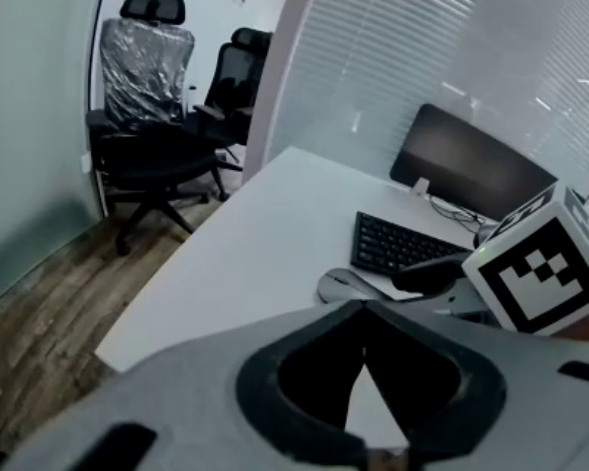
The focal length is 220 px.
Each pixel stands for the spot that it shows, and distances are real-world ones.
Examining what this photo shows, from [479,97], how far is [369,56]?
1.099 ft

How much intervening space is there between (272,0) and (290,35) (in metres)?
2.29

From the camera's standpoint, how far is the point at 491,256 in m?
0.09

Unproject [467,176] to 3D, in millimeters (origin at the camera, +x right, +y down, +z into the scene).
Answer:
(492, -159, 491)

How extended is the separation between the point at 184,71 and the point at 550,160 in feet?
5.71

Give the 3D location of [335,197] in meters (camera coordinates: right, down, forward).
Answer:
(0.083, -0.078, 0.447)

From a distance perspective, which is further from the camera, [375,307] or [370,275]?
[370,275]

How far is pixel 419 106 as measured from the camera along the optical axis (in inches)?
18.09

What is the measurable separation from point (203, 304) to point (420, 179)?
59.0cm

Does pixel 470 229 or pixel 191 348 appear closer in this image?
pixel 191 348

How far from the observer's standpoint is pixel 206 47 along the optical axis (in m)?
1.47

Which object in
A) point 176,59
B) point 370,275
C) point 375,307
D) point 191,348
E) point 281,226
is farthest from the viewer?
point 176,59

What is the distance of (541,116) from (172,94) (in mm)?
1640

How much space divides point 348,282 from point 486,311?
6.33 inches

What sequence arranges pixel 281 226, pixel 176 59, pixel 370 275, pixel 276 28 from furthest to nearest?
1. pixel 176 59
2. pixel 276 28
3. pixel 281 226
4. pixel 370 275

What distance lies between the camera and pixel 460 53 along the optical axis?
1.121ft

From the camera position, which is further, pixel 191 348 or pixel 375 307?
pixel 375 307

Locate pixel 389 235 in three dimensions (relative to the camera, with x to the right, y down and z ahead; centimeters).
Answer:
(15.8, 0.3, 35.0)

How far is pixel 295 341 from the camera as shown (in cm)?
7.2

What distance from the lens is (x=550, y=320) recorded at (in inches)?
2.64

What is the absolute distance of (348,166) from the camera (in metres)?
0.61

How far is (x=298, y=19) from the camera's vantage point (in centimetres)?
41.5

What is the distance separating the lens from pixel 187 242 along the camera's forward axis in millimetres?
278
